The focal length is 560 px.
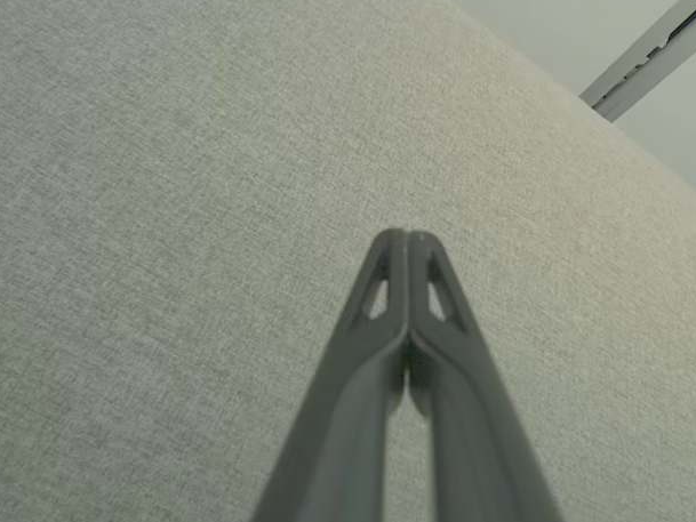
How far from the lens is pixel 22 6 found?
0.737 ft

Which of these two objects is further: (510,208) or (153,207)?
(510,208)

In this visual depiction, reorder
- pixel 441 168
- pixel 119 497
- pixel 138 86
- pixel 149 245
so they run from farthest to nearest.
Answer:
pixel 441 168, pixel 138 86, pixel 149 245, pixel 119 497

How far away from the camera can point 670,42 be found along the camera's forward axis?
76.9 cm

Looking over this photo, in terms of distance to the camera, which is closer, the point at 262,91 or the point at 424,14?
the point at 262,91

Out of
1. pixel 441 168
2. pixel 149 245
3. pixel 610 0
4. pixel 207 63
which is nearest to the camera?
pixel 149 245

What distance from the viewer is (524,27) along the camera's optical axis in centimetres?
81.3

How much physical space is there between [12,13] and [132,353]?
0.148 meters

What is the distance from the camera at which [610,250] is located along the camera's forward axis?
33.7 centimetres

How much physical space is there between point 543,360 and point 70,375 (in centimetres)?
19.6

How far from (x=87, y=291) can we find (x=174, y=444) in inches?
2.22

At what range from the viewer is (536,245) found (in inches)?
11.92

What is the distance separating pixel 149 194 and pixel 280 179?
0.179ft

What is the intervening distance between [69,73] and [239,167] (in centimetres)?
7.4

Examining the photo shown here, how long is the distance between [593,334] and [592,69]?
68.4 cm

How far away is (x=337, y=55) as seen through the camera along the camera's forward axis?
307mm

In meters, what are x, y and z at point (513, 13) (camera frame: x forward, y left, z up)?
(0.803, -0.251, 0.377)

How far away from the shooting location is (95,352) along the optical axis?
0.182 metres

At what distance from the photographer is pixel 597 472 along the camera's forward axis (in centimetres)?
24.6

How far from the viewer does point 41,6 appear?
22.9 cm

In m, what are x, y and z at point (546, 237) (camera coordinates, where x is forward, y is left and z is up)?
(0.311, -0.114, 0.014)

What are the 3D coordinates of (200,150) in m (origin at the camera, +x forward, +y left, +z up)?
(0.228, 0.059, 0.045)

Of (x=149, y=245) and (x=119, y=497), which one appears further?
(x=149, y=245)
